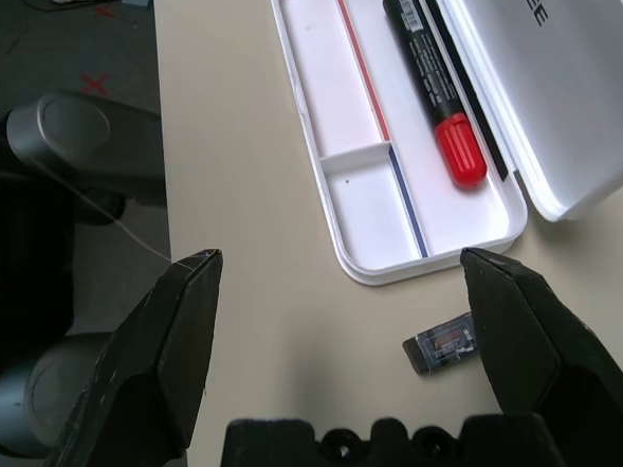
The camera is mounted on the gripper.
What's the length of the vector from pixel <484, 96> to pixel <367, 407>? Report lengths in cm. Reply in plain English.
Somewhere around 15.7 centimetres.
depth of pixel <367, 407>
Report lengths in cm. Reply in plain English.
Its depth is about 17.9 centimetres.
Depth of pixel <85, 433> from the viewer? Report lengths in cm. Reply in plain English.
The depth is 6.6 centimetres.
Looking at this photo, what's the depth of pixel <484, 96>? Report lengths in cm. Reply in plain English.
The depth is 20.5 centimetres.
Depth of pixel <99, 65> minus depth of pixel <142, 250>? Report lengths in cm. Reply in plain English.
Close to 20.1 centimetres.
Who is nearer to the camera, pixel <241, 160> or pixel <425, 287>? Reply in plain English.
Looks like pixel <425, 287>.
How far is it from pixel <425, 287> over to pixel <85, 433>? Report lengths in cm. Reply in plain English.
roughly 15.6 centimetres
